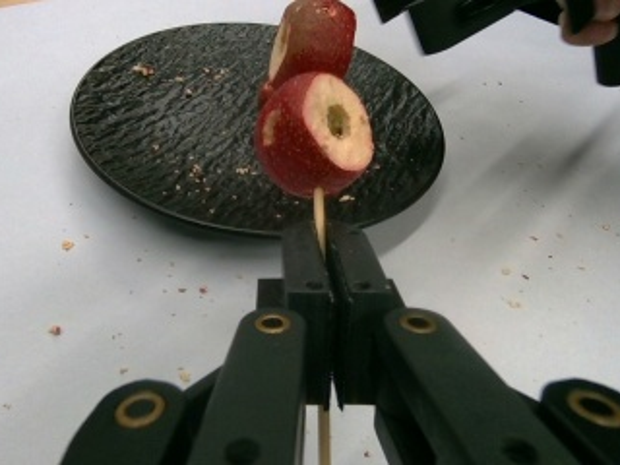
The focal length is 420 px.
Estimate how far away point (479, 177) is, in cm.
25.5
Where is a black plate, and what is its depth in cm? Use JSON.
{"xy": [161, 123], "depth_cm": 23.4}
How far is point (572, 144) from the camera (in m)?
0.292
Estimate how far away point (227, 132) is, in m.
0.240
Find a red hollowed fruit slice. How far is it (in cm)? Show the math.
Pixel: (312, 136)
Opposite edges: (272, 95), (356, 178)
Span in pixels = √((356 − 272)² + (178 − 95)²) = 118 px
True span ≈ 2.5 cm
Distance = focal length × true span / span in pixels = 420 × 2.5 / 118 = 8.9 cm
